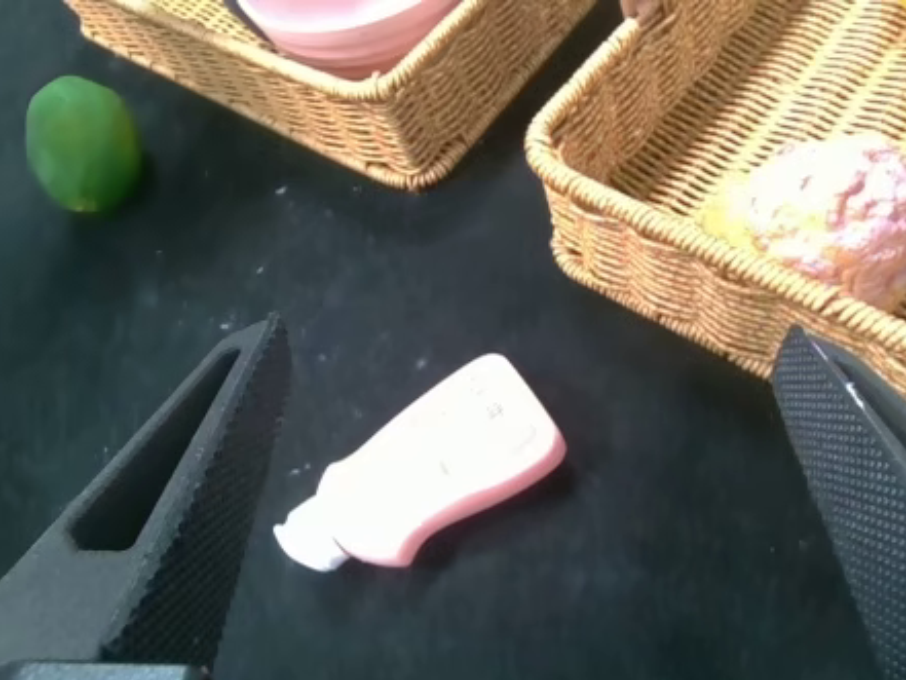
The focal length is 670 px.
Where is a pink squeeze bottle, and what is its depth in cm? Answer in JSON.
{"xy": [471, 444], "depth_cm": 25.3}
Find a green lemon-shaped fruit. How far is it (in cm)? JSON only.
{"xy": [83, 140], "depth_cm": 38.2}
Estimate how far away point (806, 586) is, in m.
0.225
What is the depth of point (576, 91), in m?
0.268
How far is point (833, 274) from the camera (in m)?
0.220
